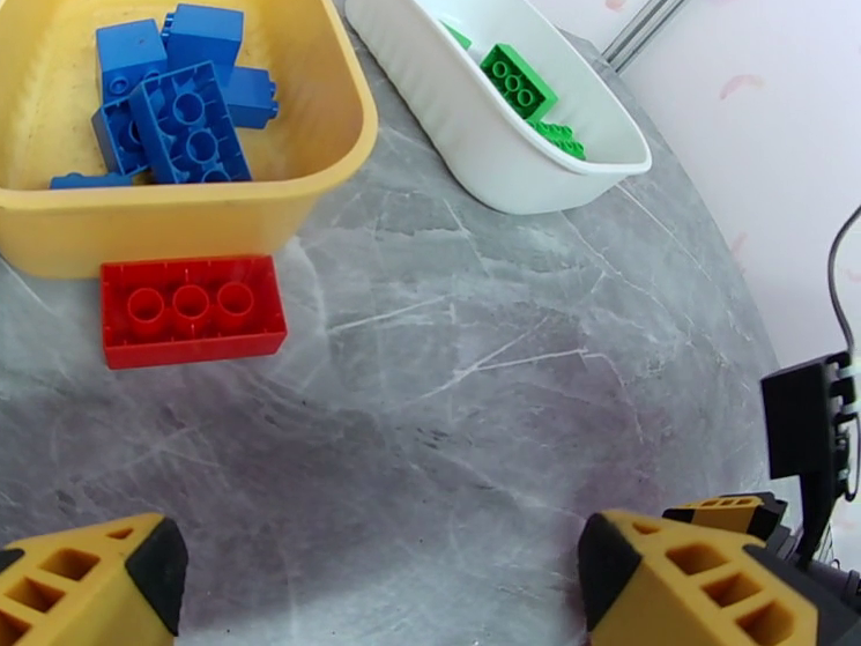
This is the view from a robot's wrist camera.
Q: If the loose red lego at [190, 312] were pushed sideways toward the image's nearest edge, would it go left or right?
A: Left
Q: Imagine arms parked at each side of the frame. Which arm, left or right, would need to stretch less to reach the loose red lego at [190, 312]?
A: Left
